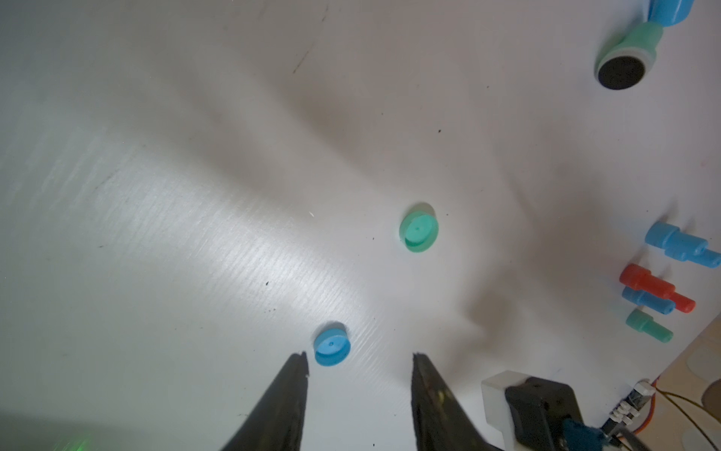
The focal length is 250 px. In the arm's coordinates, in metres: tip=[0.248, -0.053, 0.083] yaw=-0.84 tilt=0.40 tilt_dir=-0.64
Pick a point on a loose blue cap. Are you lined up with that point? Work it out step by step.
Loose blue cap: at (331, 346)
Where the gripper would land: (314, 265)
Offset right in the image ≈ 0.008 m
Offset up in the image ≈ -0.065 m
Image right, in the arm's axes = (cos(yaw), sin(yaw)) = (cos(-0.84), sin(-0.84)) = (0.667, -0.745)
Image up, in the arm's axes = (-sin(yaw), cos(yaw)) = (0.745, 0.667)
Move = offset right × image right + offset up × image up = 0.008 × (0.667, -0.745) + (-0.065) × (0.745, 0.667) = (-0.043, -0.049) m
Target = tip + move = (0.248, -0.053) + (-0.043, -0.049) = (0.205, -0.102) m
Length of the move = √((-0.043)² + (-0.049)²) = 0.065 m
Lined up (within 0.02 m)? 0.065 ≥ 0.02, so no
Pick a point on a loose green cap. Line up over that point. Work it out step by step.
Loose green cap: at (419, 231)
Where the gripper would land: (314, 265)
Offset right in the image ≈ 0.073 m
Offset up in the image ≈ 0.012 m
Image right, in the arm's axes = (cos(yaw), sin(yaw)) = (cos(-0.84), sin(-0.84)) = (0.667, -0.745)
Image up, in the arm's axes = (-sin(yaw), cos(yaw)) = (0.745, 0.667)
Move = offset right × image right + offset up × image up = 0.073 × (0.667, -0.745) + 0.012 × (0.745, 0.667) = (0.058, -0.046) m
Target = tip + move = (0.248, -0.053) + (0.058, -0.046) = (0.306, -0.099) m
Length of the move = √(0.058² + (-0.046)²) = 0.074 m
Lined up to begin with (within 0.02 m)? 0.074 ≥ 0.02, so no
